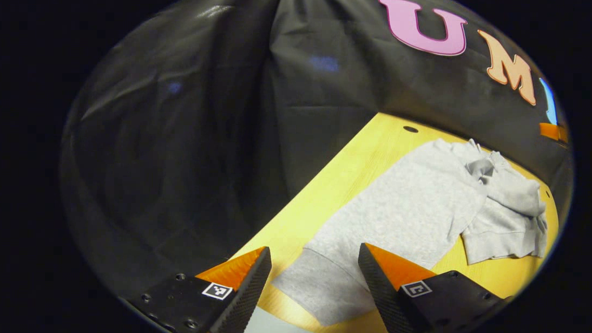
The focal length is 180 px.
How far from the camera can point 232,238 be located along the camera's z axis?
0.603 meters

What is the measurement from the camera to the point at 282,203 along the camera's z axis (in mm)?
926

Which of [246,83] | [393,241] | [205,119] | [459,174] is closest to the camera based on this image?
[393,241]

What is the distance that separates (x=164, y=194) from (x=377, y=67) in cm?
77.9

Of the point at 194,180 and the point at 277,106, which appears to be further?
the point at 277,106

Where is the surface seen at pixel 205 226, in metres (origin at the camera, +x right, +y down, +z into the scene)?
(-0.296, 0.211, 0.472)

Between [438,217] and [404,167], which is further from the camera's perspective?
[404,167]

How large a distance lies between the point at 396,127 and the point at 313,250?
50.0 centimetres

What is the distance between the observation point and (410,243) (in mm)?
149

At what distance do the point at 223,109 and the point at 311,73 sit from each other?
0.349 meters

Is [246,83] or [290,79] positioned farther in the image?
[290,79]

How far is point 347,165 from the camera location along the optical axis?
297mm

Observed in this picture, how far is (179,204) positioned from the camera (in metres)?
0.377

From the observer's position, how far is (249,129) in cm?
56.2

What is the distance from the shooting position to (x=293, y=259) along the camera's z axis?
155 mm

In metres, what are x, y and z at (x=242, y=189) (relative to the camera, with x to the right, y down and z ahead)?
(-0.197, 0.092, 0.611)

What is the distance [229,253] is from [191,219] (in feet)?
0.960

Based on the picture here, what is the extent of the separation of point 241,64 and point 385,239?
56.4 cm

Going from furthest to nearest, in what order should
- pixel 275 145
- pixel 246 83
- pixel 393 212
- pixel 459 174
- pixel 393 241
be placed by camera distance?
pixel 275 145
pixel 246 83
pixel 459 174
pixel 393 212
pixel 393 241

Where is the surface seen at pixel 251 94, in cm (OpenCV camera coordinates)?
(-14.9, -26.6, 50.8)

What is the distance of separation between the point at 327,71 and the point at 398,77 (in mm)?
257

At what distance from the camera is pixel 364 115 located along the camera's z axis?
2.016ft

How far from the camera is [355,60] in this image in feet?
1.595
